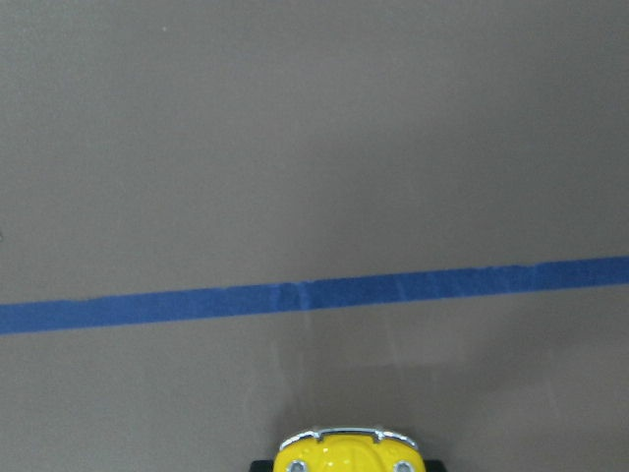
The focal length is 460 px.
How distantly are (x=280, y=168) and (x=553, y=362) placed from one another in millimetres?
121

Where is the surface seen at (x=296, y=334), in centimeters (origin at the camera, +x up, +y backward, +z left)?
(-3.4, -15.9, 0.6)

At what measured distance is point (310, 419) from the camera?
161 mm

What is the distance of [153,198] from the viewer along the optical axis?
15.4cm

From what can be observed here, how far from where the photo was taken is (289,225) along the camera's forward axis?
0.517 feet

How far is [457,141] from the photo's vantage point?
160 mm

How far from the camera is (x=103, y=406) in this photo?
0.513ft

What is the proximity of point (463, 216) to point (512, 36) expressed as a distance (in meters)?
0.065

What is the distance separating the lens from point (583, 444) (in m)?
0.168

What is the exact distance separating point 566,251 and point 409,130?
7.2 centimetres

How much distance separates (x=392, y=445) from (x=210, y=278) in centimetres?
8.0

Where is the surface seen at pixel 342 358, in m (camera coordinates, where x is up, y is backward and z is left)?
(-0.042, -0.161, -0.010)

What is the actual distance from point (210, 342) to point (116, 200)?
0.190 feet

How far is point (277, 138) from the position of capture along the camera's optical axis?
15.6cm

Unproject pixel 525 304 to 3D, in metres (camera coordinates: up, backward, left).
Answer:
(-0.024, -0.164, -0.076)

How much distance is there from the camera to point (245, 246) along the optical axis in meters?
0.157

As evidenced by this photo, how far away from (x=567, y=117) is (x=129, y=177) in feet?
0.507

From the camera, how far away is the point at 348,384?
6.35 inches
